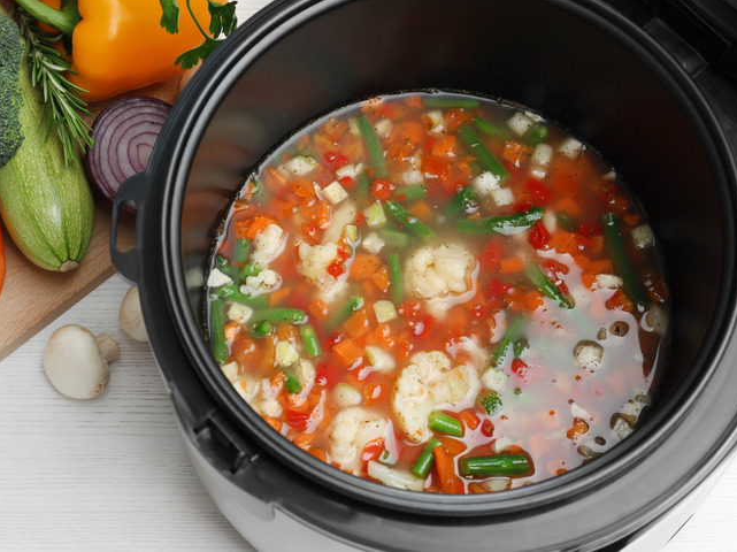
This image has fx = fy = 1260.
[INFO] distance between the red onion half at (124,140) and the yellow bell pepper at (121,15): 7.3 centimeters
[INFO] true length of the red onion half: 6.3 centimeters
